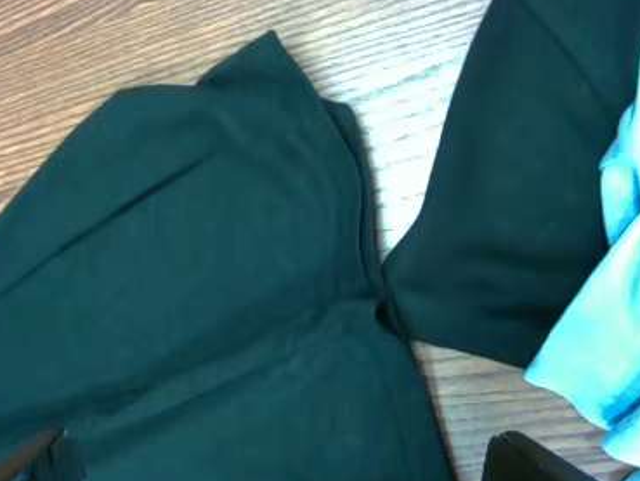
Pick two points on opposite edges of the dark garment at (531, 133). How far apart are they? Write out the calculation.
Actual span ≈ 7.0 cm
Endpoints: (451, 102), (599, 160)
Span in pixels = √((599 − 451)² + (160 − 102)²) = 159 px
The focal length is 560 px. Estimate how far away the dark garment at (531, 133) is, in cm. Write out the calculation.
Distance from the camera = focal length × actual span / span in pixels = 560 × 7.0 / 159 = 24.7 cm
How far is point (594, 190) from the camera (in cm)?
24.9
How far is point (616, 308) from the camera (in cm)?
23.5
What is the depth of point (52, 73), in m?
0.34
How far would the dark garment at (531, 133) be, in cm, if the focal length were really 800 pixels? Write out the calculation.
Distance from the camera = focal length × actual span / span in pixels = 800 × 7.0 / 159 = 35.2 cm
